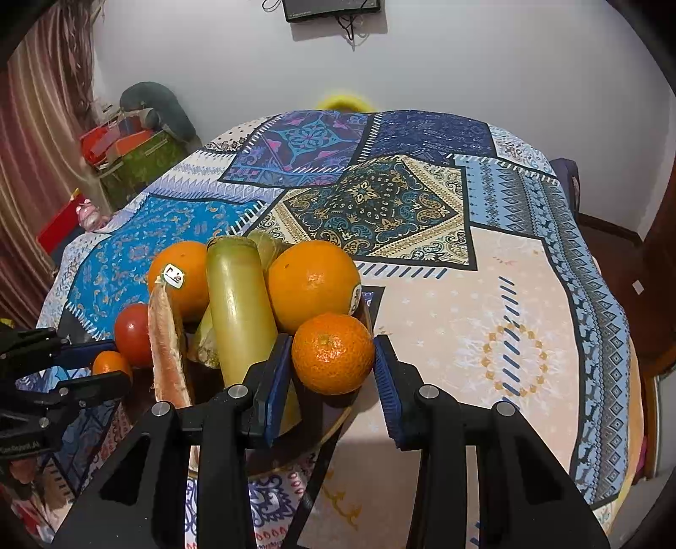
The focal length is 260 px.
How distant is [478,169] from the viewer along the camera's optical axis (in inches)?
11.07

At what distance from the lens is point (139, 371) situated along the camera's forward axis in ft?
0.524

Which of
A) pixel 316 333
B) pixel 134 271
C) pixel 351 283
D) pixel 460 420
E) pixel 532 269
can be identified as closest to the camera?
pixel 460 420

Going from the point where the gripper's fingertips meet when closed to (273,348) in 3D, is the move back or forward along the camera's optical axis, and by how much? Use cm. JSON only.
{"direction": "back", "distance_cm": 2.4}

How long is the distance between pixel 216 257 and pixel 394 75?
115.4 centimetres

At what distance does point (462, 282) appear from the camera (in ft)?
0.609

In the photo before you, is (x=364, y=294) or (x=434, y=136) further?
(x=434, y=136)

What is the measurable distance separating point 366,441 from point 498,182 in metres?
0.321

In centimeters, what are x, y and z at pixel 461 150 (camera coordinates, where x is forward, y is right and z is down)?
(30.6, 18.7, -18.5)

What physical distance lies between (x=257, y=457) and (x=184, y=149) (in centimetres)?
169.7

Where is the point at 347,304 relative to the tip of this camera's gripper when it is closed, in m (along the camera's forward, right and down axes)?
(0.016, 0.008, -0.023)

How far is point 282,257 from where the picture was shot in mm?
160

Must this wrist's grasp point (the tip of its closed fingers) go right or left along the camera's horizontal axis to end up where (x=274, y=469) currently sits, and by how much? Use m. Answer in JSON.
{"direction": "left", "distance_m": 0.028}

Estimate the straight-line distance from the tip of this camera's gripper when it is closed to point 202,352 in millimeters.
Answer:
75

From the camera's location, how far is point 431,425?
0.062 meters

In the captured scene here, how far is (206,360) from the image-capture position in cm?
13.4

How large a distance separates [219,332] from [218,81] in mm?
1446

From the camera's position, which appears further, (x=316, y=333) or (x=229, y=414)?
(x=316, y=333)

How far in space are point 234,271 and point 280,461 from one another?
102 millimetres

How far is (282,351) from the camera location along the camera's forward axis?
0.340ft

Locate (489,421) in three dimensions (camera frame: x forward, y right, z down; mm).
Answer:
(63, 50, 45)

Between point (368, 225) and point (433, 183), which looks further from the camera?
point (433, 183)

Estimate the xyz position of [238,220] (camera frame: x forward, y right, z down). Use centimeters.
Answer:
(29.0, -10.8, -7.0)

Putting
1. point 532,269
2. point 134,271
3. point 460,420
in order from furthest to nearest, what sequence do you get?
point 134,271 → point 532,269 → point 460,420

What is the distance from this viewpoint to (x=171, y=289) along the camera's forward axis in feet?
0.508

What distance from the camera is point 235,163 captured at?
1.251 ft

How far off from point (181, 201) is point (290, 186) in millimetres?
184
